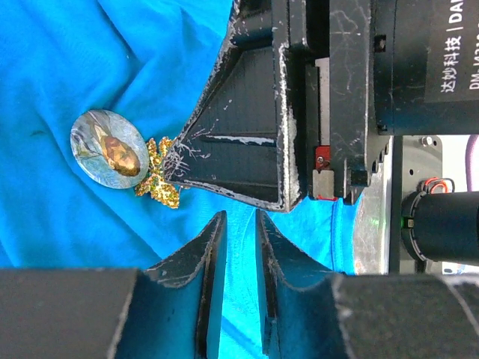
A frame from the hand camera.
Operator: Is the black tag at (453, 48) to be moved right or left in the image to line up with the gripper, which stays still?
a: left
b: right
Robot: a
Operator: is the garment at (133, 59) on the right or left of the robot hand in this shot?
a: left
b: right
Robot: a
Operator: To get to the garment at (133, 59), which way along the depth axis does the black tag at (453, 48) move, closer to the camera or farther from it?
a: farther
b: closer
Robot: a
